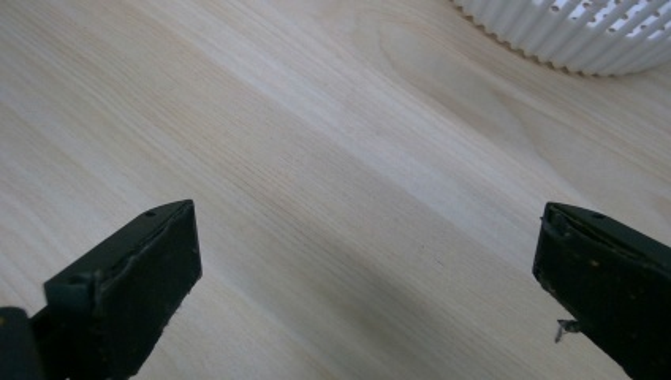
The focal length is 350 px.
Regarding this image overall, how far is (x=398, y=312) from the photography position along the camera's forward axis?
14.3 cm

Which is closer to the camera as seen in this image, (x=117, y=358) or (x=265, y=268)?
(x=117, y=358)

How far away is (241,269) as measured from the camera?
0.488 feet

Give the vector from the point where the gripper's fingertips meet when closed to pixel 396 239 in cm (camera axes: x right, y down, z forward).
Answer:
(1.8, 1.6, 4.0)

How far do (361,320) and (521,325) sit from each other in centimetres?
6.6

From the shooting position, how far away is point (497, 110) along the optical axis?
168 millimetres

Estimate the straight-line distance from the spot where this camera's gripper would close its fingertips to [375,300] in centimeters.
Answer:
5.2

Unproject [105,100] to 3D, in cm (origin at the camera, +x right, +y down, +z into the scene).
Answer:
(-11.6, -4.5, 17.3)

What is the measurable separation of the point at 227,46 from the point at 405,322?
0.161 m

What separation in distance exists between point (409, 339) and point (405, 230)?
0.148 ft

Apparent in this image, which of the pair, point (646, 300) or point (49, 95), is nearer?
point (646, 300)

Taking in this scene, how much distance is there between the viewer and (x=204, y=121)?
168 millimetres

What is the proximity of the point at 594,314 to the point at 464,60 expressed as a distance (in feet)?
0.460

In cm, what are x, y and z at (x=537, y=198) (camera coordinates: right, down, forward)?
(9.2, 0.4, 15.6)

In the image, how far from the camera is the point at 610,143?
16.3 cm

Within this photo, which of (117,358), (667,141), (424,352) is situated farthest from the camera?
(667,141)

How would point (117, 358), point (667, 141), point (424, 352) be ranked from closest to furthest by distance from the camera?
point (117, 358) → point (424, 352) → point (667, 141)

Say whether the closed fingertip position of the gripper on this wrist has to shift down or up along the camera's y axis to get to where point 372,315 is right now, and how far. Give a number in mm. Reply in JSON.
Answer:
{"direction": "down", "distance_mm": 46}

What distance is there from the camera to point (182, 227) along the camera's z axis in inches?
3.14

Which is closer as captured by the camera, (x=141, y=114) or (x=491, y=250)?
(x=491, y=250)

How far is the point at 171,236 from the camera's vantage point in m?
0.075

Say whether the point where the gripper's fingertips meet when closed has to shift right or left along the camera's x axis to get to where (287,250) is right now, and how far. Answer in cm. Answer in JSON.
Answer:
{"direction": "left", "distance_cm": 3.0}

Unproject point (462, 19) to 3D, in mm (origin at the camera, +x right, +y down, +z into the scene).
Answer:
(68, -90, 182)

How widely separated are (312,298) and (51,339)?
10.1cm

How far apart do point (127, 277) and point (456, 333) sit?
12.6 cm

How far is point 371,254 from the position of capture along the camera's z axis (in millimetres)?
150

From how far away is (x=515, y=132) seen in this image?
0.165 meters
